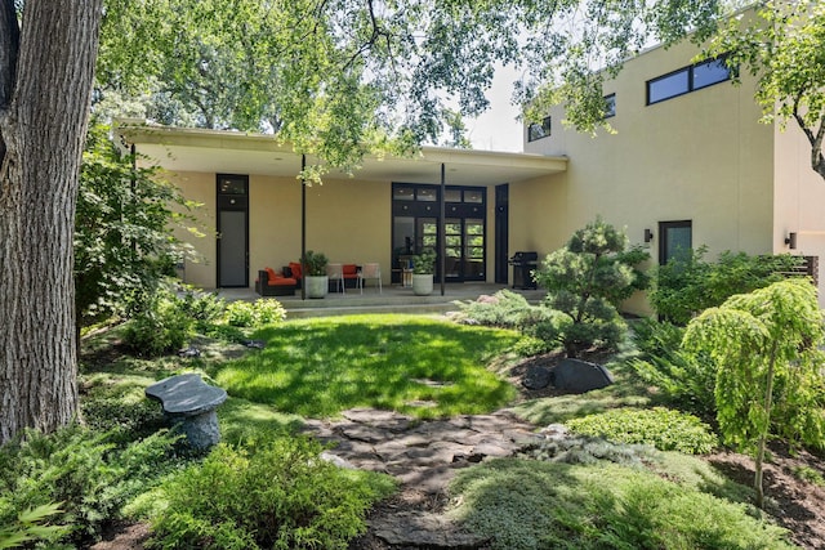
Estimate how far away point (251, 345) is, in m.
7.117
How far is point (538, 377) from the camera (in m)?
5.766
